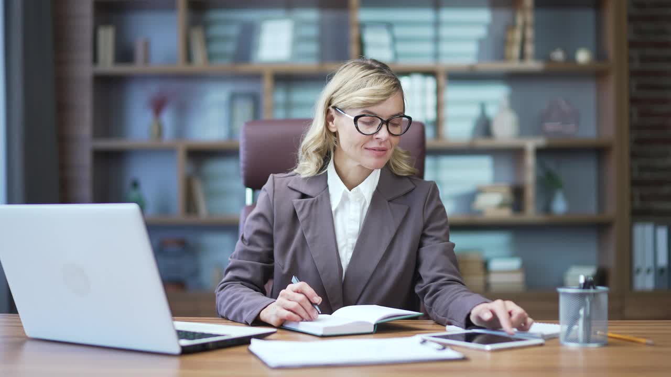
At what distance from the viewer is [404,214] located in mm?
1685

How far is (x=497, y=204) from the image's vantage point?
351 centimetres

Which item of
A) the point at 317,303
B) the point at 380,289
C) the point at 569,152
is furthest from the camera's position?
the point at 569,152

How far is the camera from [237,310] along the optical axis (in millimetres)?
1357

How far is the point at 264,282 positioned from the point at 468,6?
8.24 feet

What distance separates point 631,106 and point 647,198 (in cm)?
47

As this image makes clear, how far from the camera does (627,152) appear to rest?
11.3 feet

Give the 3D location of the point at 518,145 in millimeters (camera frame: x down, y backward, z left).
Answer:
(-216, -3496, -916)

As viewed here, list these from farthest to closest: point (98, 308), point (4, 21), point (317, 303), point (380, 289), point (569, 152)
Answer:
1. point (569, 152)
2. point (4, 21)
3. point (380, 289)
4. point (317, 303)
5. point (98, 308)

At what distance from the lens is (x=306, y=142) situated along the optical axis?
181 centimetres

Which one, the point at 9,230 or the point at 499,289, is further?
the point at 499,289

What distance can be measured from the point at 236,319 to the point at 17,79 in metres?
2.27

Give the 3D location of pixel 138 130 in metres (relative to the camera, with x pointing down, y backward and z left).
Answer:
(-0.31, -3.72, 1.05)

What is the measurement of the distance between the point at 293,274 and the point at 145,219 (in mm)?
1938

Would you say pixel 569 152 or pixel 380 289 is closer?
pixel 380 289

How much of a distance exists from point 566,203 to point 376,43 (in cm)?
131

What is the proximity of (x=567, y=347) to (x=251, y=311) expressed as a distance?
1.86ft

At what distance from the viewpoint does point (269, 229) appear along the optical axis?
5.51ft

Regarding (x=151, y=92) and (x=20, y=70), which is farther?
(x=151, y=92)

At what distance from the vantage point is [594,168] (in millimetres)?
3703

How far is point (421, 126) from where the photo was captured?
6.39 ft

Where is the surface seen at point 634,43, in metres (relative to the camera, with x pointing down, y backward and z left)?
(-0.74, -3.57, -1.53)

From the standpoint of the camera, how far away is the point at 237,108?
364 cm
